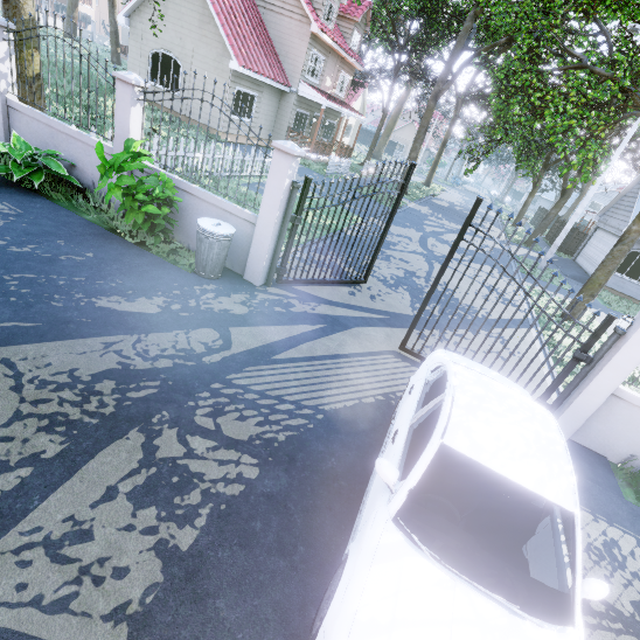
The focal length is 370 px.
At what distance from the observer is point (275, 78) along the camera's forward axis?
68.1ft

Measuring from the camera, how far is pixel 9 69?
822cm

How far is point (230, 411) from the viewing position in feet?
14.4

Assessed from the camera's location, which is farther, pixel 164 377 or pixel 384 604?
pixel 164 377

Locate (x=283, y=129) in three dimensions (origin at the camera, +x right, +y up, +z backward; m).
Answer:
(-2.16, 11.40, -23.30)

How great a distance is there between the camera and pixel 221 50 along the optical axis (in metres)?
18.2

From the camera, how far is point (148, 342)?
5.00 meters

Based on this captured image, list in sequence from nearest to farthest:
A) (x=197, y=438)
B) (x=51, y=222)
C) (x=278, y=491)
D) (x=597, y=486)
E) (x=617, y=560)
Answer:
(x=278, y=491) → (x=197, y=438) → (x=617, y=560) → (x=597, y=486) → (x=51, y=222)

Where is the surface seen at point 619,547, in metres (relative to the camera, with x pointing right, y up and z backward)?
(3.82, -2.90, -4.45)

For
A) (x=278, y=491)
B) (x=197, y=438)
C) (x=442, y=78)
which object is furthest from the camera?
(x=442, y=78)

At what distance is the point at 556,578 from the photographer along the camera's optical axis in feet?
9.85

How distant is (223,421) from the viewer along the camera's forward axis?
13.9 ft

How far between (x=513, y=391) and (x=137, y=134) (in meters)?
7.94

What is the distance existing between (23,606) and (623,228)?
26.6 metres

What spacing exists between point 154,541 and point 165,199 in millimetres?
5899

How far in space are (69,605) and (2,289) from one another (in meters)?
4.19

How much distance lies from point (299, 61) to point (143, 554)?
24.8 m

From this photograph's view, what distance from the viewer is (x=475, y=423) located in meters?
3.22

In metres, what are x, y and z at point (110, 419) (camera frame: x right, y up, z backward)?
(-2.11, -1.02, -3.81)

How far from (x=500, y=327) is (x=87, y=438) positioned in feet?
32.1

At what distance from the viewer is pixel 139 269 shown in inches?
258

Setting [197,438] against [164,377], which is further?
[164,377]
